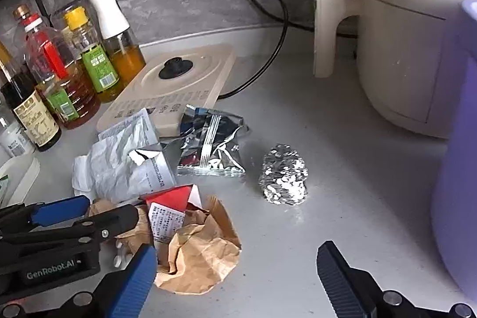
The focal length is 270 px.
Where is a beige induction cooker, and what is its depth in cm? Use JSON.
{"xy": [174, 79], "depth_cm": 37.5}
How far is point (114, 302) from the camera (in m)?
0.07
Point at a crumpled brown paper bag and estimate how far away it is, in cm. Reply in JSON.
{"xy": [200, 250], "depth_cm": 17.4}
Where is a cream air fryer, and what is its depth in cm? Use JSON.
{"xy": [433, 4], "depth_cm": 13.7}
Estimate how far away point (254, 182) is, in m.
0.25
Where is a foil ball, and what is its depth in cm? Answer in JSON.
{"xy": [284, 179], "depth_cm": 20.2}
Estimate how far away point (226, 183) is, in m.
0.26
